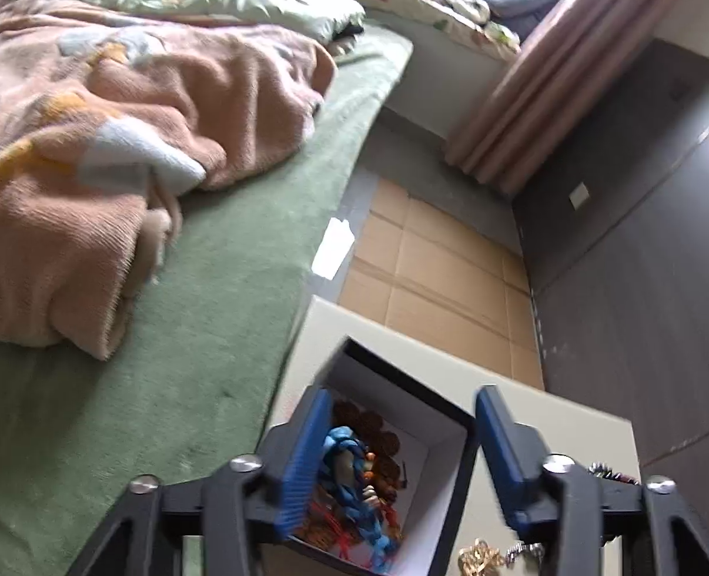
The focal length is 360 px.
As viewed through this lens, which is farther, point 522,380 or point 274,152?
point 522,380

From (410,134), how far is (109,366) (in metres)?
1.663

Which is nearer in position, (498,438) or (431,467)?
(498,438)

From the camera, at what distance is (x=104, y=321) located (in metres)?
0.172

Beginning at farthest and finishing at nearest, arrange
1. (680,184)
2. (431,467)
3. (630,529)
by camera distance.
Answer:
(680,184), (431,467), (630,529)

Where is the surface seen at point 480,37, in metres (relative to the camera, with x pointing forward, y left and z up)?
(1.205, -0.496, 1.078)

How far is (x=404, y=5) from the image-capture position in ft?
3.854

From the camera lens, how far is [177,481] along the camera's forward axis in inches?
6.65

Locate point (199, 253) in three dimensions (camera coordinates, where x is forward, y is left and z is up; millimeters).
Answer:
(267, 123, 28)

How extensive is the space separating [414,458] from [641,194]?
114.7 cm

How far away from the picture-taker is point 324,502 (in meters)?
0.169

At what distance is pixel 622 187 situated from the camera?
0.950 m

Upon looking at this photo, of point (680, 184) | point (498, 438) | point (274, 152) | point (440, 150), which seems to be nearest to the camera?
point (498, 438)

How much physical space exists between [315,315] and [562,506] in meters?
0.237

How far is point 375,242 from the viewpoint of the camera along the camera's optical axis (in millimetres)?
1083

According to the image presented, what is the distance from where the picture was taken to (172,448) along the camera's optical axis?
0.179 metres

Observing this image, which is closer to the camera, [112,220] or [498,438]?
[498,438]

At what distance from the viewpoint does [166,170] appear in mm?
231

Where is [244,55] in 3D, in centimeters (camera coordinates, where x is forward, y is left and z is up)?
(32.3, 12.7, 25.2)

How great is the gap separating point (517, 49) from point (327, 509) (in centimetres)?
168.5

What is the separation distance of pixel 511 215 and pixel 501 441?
174.0 centimetres

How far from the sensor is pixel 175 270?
0.249 meters

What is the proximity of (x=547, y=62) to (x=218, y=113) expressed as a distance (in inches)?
54.45
